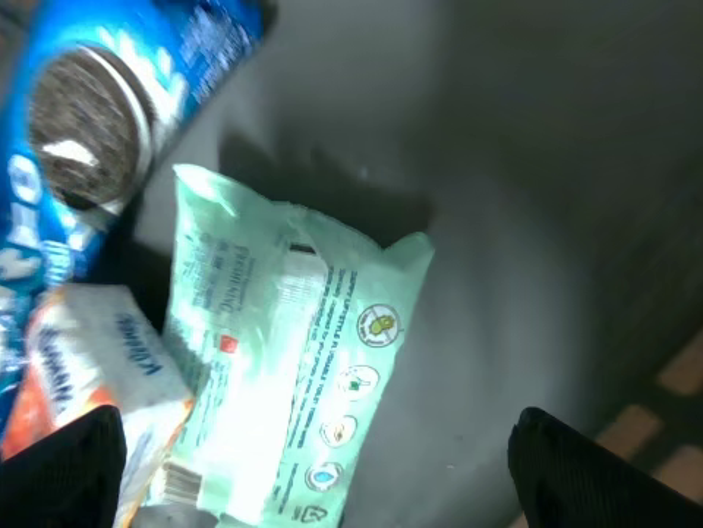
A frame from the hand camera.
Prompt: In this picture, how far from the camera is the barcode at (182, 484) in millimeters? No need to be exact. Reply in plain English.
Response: 145 mm or so.

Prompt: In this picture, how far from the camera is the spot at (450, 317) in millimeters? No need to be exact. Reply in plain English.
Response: 167 mm or so.

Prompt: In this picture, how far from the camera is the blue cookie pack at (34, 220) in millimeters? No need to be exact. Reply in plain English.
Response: 142 mm or so.

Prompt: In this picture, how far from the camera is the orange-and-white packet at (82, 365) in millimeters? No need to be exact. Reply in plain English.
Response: 119 mm or so.

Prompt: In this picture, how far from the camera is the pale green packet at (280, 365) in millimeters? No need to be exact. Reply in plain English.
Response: 136 mm or so.

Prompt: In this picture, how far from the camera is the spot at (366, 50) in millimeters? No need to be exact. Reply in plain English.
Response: 158 mm or so.

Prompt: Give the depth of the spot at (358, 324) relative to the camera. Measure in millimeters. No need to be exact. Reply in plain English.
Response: The camera is 137 mm from the spot at (358, 324).

